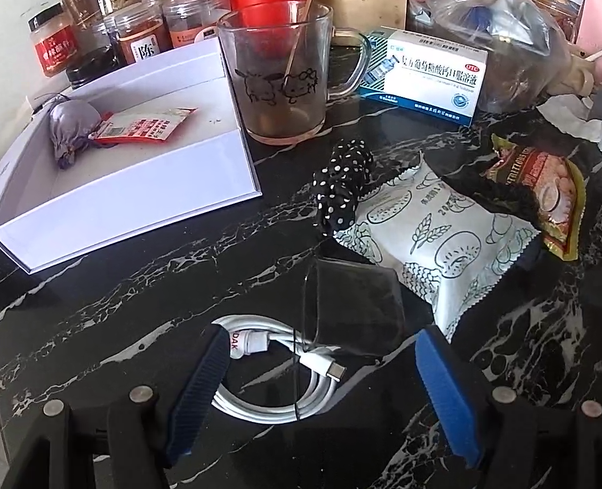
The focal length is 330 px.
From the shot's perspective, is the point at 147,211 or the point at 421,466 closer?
the point at 421,466

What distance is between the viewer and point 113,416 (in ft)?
0.205

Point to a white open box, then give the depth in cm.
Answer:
[126,193], 19.8 cm

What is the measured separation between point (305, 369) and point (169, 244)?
0.129m

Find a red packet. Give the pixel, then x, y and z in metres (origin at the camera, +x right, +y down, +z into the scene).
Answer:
(145,127), at (-0.159, -0.117, 0.290)

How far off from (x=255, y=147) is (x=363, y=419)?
0.741 ft

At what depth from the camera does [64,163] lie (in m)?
0.286

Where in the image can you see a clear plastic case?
(355, 305)

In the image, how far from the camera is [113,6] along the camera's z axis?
317 mm

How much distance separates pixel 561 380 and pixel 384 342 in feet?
0.402

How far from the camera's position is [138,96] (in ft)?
1.117

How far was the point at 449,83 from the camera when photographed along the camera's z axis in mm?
251

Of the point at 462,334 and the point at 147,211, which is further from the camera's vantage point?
the point at 147,211

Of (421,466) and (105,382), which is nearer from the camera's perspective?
(421,466)

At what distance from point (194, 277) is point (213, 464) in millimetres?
116

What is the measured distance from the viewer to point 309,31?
0.188m

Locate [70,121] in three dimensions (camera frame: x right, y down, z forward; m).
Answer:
(-0.257, -0.132, 0.276)

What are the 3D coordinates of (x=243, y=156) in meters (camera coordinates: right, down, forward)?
(-0.038, -0.057, 0.209)

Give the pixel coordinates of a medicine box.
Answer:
(425, 73)

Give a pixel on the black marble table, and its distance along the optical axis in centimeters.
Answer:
(142, 300), 19.8 centimeters

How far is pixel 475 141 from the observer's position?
263 mm

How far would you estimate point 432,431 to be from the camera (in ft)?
0.454

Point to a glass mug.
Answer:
(281, 71)
